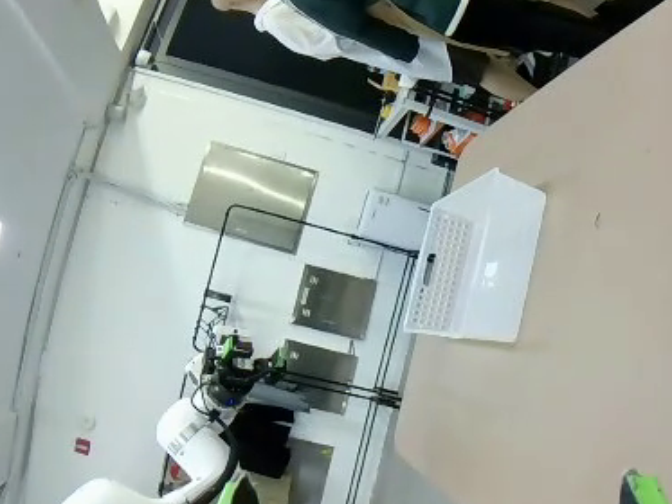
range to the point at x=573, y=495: 52.9 cm
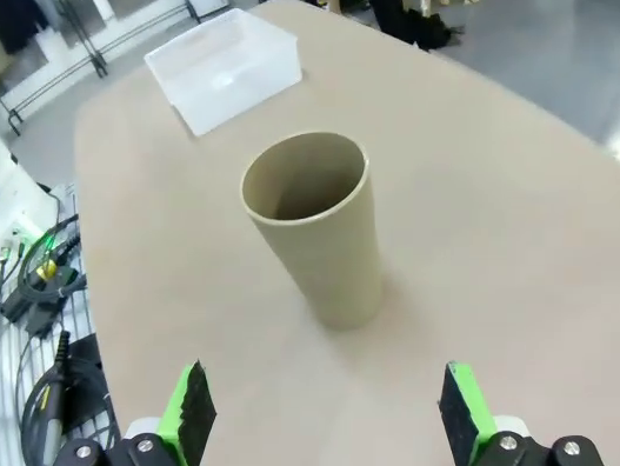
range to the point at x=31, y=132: 310.3 cm
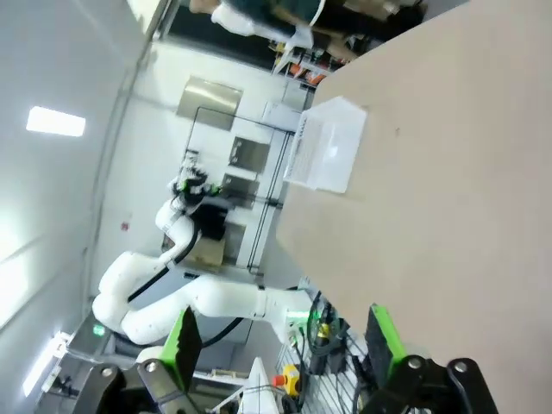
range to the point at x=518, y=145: 27.1 cm
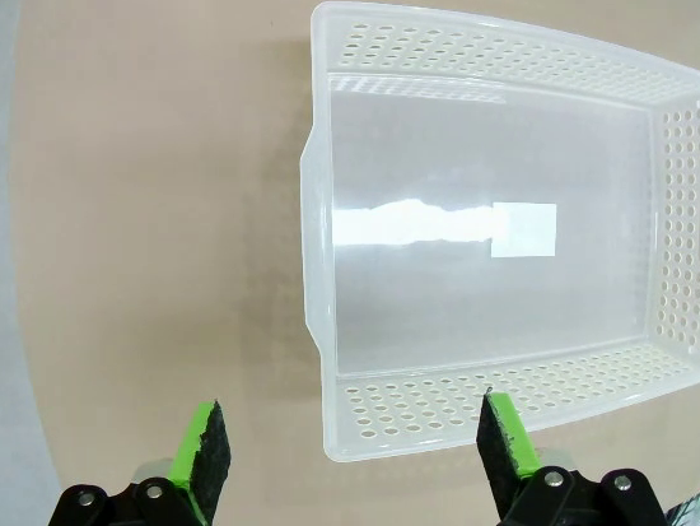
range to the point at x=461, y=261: 28.5 cm
